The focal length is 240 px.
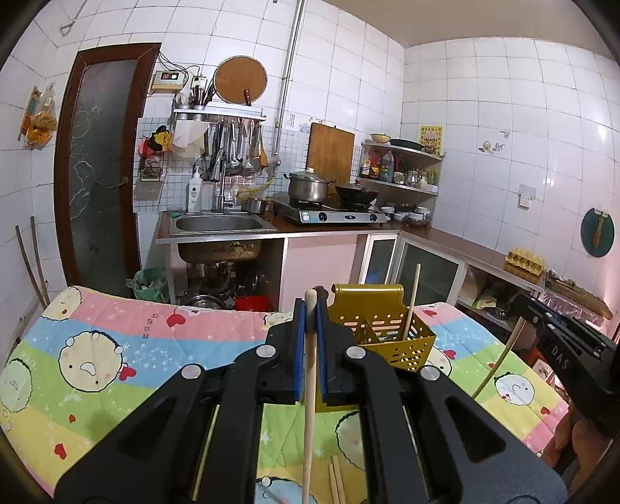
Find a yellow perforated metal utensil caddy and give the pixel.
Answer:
[382, 341]

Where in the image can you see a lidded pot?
(310, 186)

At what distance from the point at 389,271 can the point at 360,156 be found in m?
1.022

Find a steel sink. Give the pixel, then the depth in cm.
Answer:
[219,225], 114.8 cm

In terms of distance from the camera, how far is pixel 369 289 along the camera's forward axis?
317 millimetres

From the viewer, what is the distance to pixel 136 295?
101.6 cm

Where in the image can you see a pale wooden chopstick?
(309, 407)

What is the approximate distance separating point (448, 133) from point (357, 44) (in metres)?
1.163

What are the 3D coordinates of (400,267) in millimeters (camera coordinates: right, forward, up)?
(666, 1664, -149)

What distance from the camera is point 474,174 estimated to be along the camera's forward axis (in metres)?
1.576

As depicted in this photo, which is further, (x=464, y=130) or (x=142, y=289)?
(x=464, y=130)

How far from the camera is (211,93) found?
3.849 feet

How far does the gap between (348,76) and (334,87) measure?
21.0cm

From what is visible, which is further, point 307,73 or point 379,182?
point 379,182

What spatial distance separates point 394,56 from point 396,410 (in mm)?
2831

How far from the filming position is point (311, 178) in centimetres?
135.2

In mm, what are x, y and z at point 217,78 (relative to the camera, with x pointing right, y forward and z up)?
(-585, 1155, 1066)

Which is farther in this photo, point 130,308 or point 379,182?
point 379,182

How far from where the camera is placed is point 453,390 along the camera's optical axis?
1.87 inches

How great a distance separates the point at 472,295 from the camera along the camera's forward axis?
1.245 meters

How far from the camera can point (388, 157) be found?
6.253ft

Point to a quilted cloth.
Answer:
[116,349]
